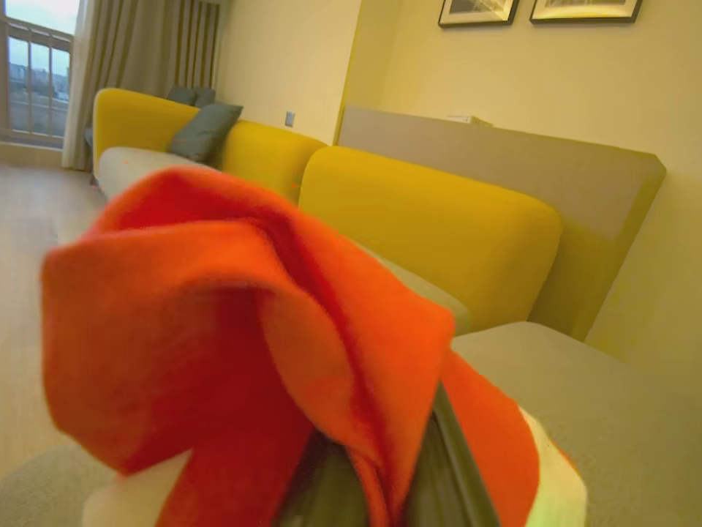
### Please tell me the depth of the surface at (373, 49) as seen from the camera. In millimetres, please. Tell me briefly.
From the lens, the surface at (373, 49) is about 2140 mm away.

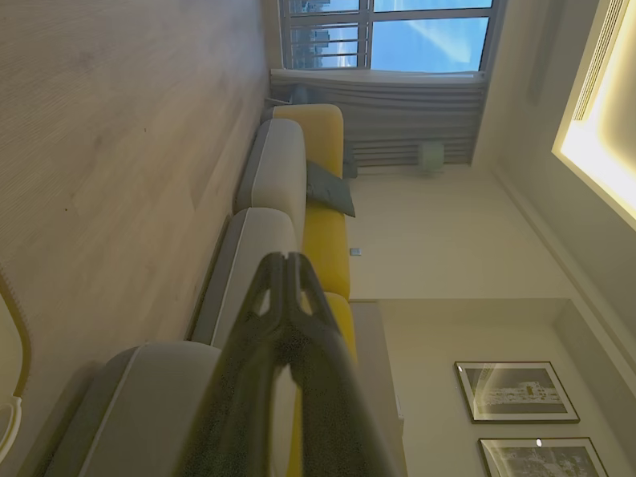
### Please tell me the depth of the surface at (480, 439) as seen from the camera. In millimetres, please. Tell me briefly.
From the lens, the surface at (480, 439) is about 2372 mm away.

